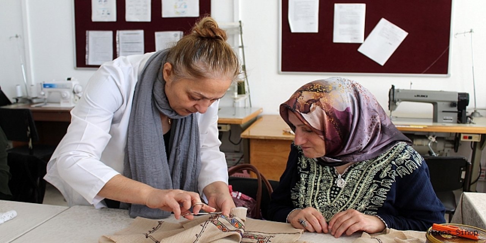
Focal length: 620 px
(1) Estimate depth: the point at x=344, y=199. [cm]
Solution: 186.0 cm
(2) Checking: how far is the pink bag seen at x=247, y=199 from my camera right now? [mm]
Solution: 2107 mm
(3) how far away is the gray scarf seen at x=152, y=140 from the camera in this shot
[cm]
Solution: 194.9 cm
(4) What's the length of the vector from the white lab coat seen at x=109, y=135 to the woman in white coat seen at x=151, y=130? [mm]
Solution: 153 mm
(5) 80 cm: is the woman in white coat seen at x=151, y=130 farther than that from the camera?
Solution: Yes
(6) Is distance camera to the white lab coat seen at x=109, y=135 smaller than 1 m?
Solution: No
